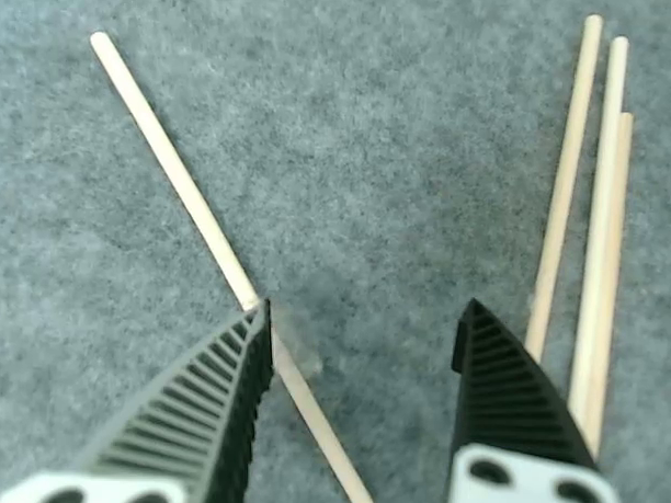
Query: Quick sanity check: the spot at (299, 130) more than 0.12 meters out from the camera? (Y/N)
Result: Y
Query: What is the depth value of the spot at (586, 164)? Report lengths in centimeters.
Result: ~17.4 centimeters
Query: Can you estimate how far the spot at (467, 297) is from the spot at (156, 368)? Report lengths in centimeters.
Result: ~9.8 centimeters
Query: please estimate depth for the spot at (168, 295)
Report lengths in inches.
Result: ~5.7 inches
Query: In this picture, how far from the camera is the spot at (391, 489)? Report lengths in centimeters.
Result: ~15.3 centimeters
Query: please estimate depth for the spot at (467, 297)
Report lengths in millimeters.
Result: ~161 millimeters
